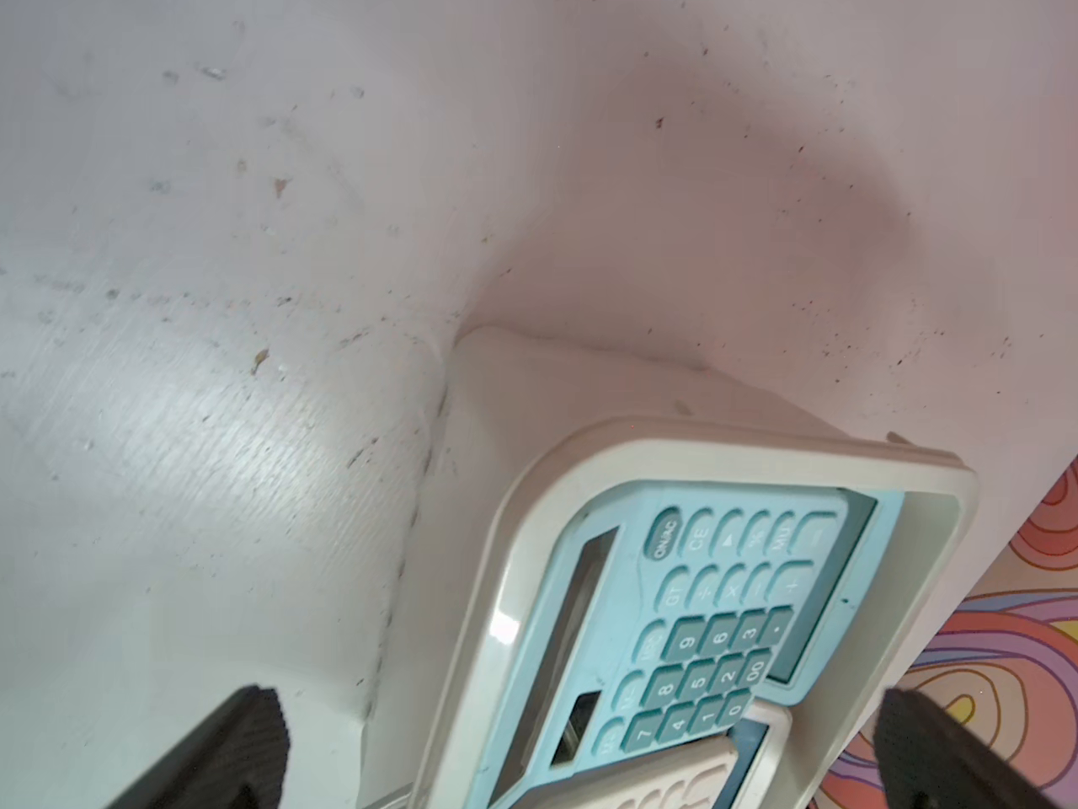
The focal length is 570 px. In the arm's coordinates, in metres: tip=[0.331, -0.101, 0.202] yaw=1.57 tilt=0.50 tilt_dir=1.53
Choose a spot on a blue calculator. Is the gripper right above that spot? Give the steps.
Blue calculator: pixel (705, 586)
Spot straight below the gripper: (513, 547)
Gap right in the image: about 0.070 m
Gap up in the image: about -0.055 m
Image right, in the arm's axes = (cos(yaw), sin(yaw)) = (cos(1.57), sin(1.57)) = (0.001, 1.000)
Image up, in the arm's axes = (-sin(yaw), cos(yaw)) = (-1.000, 0.001)
Move = gap right * image right + gap up * image up = 0.070 * (0.001, 1.000) + (-0.055) * (-1.000, 0.001) = (0.055, 0.070) m
Goal = tip + move = (0.331, -0.101) + (0.055, 0.070) = (0.386, -0.031) m
Distance to move = sqrt(0.055^2 + 0.070^2) = 0.089 m
Lined up (within 0.02 m)? 0.089 >= 0.02, so no
